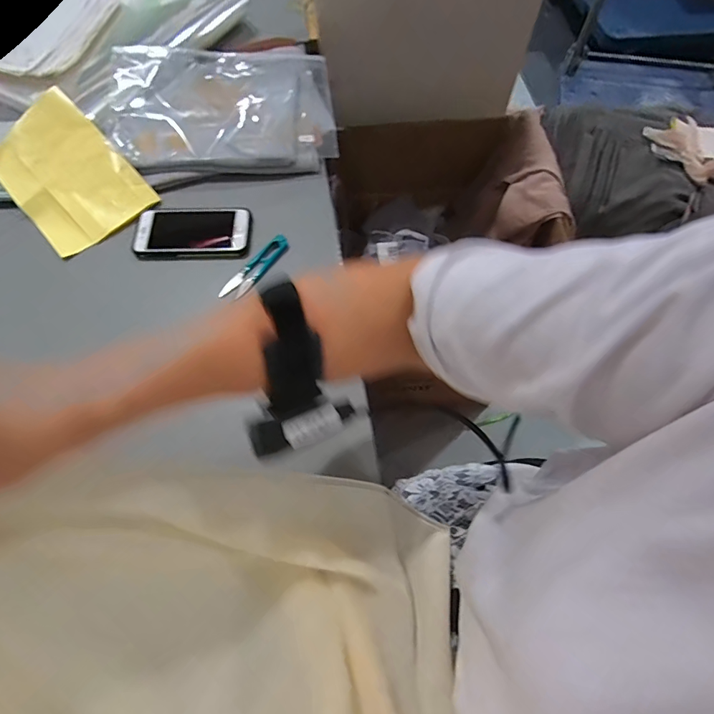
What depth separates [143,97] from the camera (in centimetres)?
55.4

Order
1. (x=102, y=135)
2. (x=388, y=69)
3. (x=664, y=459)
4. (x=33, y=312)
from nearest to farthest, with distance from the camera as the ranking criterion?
1. (x=664, y=459)
2. (x=33, y=312)
3. (x=102, y=135)
4. (x=388, y=69)

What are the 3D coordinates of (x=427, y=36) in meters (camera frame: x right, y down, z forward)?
(0.117, -0.528, 0.709)

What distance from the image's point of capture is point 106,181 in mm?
542

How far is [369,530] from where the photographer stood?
391 mm

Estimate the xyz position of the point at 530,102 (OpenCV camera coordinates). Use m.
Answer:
(0.649, -0.949, 1.603)

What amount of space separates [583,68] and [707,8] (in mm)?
405

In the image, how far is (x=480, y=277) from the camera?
0.789 feet

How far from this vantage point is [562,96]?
1.396 meters

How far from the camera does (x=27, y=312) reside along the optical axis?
1.614 ft

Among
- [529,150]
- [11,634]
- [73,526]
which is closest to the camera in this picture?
[11,634]

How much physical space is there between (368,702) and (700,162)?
1280 mm

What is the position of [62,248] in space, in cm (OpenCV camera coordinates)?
(-36.0, -13.2, 52.4)

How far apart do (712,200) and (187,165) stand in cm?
114.7

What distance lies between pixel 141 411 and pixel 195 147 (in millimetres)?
442

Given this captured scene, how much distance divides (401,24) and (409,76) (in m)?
0.094

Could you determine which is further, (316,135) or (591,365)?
(316,135)

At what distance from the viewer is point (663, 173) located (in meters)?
1.020

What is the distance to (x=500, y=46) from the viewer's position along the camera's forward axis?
0.688m

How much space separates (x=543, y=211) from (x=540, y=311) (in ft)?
1.894

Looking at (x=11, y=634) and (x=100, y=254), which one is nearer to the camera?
(x=11, y=634)

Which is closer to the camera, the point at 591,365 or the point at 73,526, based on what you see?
the point at 591,365

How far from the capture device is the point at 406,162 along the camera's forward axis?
2.831 feet
